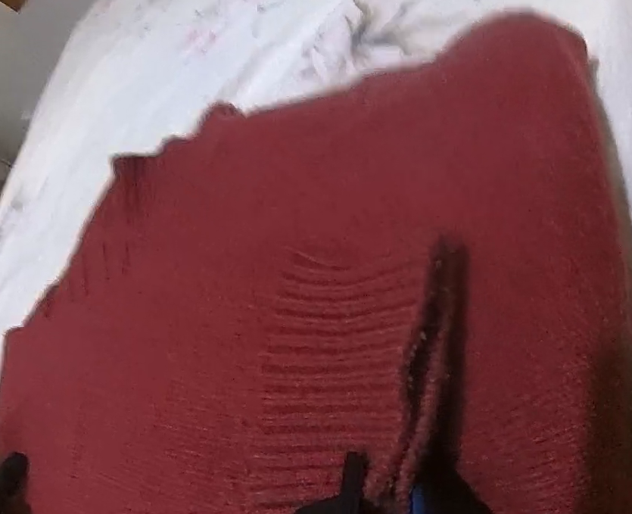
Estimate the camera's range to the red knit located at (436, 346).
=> roughly 10.9 centimetres
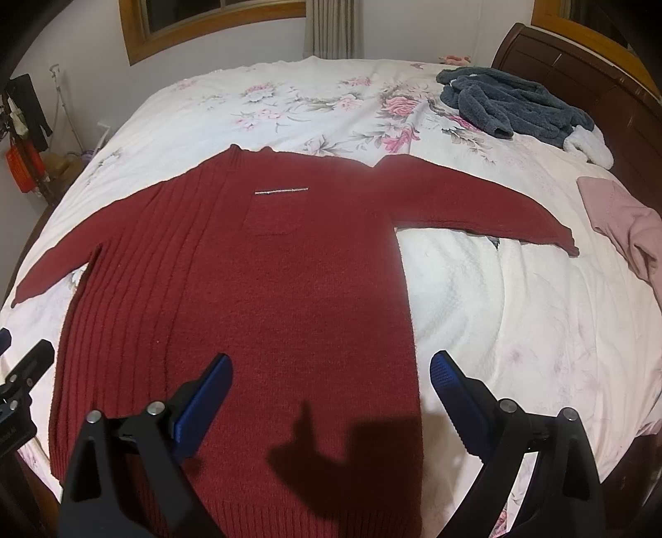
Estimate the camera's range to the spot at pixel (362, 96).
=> roughly 63.0 centimetres
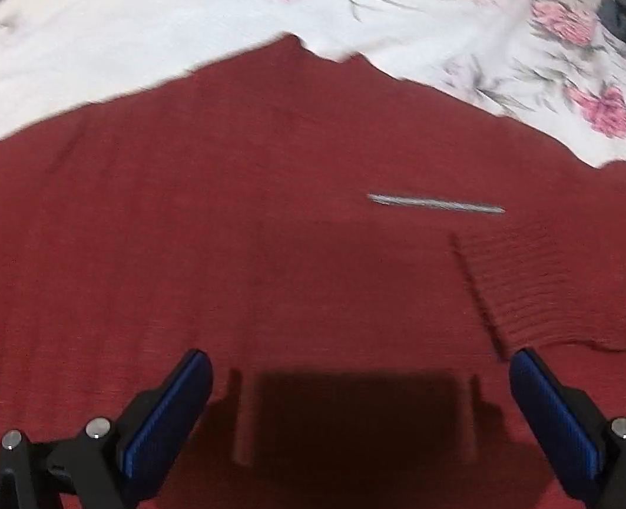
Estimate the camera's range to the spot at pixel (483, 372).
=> roughly 15.2 centimetres
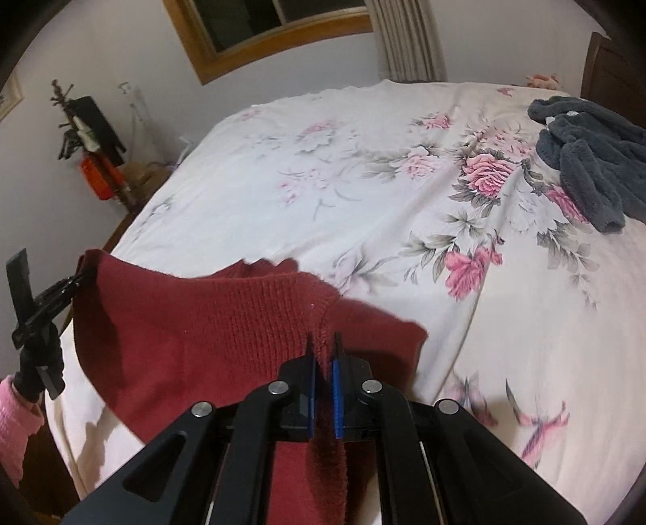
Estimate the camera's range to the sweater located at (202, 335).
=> roughly 17.3 centimetres
